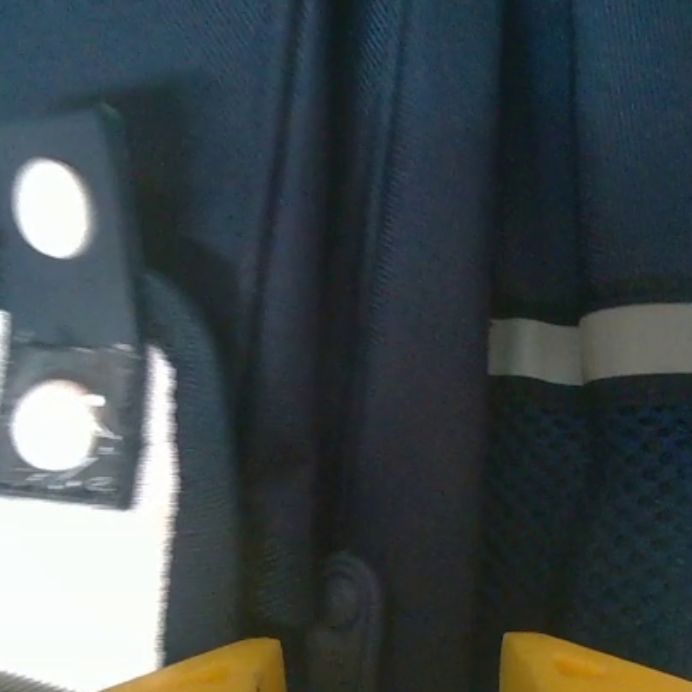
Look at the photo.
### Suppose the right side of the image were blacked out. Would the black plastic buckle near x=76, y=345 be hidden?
no

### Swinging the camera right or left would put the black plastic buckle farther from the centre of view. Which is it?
right

